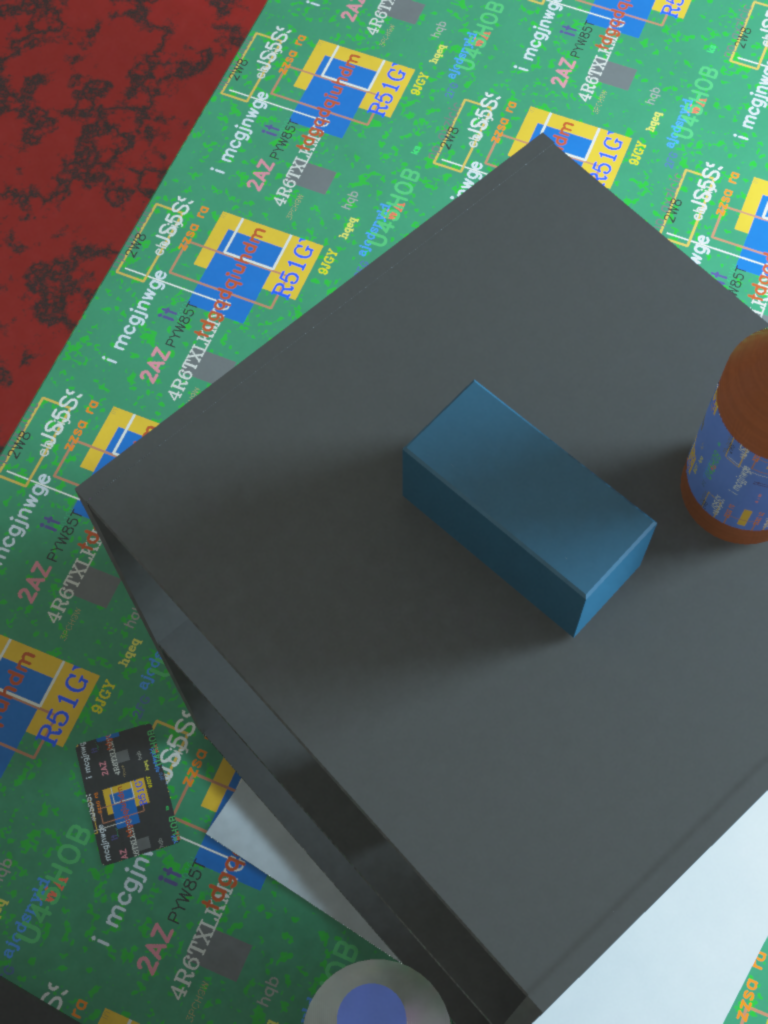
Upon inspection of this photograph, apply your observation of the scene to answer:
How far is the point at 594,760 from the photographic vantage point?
55.8 cm

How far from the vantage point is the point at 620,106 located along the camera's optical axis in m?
1.18

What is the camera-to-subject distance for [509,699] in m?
0.57

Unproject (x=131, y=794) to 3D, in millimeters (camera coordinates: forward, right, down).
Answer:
(948, -171, 191)

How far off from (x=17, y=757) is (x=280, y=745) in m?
0.28

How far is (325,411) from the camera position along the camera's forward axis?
62.4 cm

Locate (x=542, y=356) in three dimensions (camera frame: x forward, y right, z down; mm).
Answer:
(634, 72, -70)

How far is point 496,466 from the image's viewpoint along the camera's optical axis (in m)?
0.56

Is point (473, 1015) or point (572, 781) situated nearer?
point (572, 781)

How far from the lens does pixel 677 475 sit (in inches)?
23.97

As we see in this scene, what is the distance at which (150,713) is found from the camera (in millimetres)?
972

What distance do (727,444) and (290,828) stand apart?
0.50 meters

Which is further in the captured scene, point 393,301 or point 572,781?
point 393,301

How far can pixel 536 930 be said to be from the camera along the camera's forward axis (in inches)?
20.94

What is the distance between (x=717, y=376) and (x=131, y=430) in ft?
1.81

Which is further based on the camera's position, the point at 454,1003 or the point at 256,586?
the point at 454,1003

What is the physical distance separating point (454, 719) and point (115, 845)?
0.45 metres
